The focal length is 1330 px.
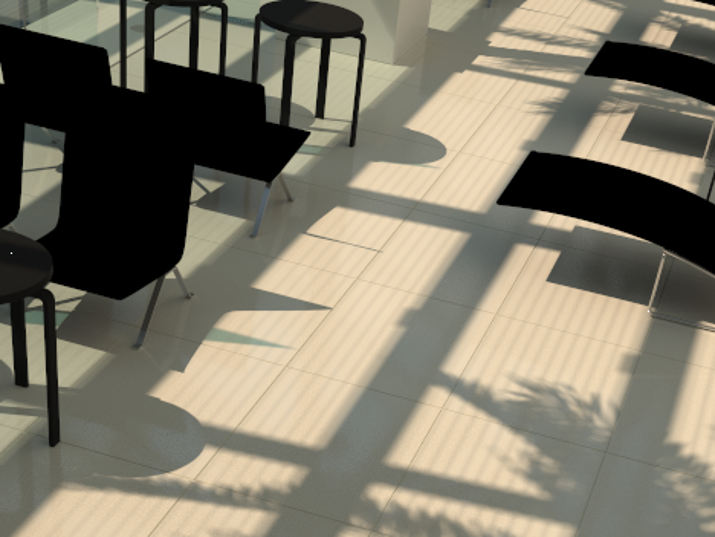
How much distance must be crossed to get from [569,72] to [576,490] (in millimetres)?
6218

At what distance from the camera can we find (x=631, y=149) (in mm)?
10235

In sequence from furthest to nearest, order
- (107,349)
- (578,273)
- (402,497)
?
(578,273) > (107,349) > (402,497)

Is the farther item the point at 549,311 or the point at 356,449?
the point at 549,311

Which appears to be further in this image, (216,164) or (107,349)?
(216,164)

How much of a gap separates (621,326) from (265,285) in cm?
199

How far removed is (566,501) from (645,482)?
46cm

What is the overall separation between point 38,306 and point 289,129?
231cm

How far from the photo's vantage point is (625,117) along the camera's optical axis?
35.6ft

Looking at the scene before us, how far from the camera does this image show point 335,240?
819 cm

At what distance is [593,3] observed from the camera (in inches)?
540

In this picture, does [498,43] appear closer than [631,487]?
No

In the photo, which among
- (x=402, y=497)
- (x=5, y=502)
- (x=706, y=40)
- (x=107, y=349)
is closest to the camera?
(x=5, y=502)

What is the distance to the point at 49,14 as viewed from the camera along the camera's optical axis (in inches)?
358

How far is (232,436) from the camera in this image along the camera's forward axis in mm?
6135

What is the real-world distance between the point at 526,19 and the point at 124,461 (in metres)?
8.10

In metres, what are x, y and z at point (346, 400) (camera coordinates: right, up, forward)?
(-0.06, -0.63, 6.55)

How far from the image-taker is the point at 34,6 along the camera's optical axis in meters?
9.10

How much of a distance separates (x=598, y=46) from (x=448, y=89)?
2.13 metres

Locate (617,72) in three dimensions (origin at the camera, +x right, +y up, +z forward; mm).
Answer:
(1866, 1342, 10214)

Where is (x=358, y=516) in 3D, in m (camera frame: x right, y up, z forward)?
(0.00, -1.04, 5.67)

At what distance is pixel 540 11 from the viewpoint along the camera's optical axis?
13.2 meters

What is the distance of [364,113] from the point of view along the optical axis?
1022cm
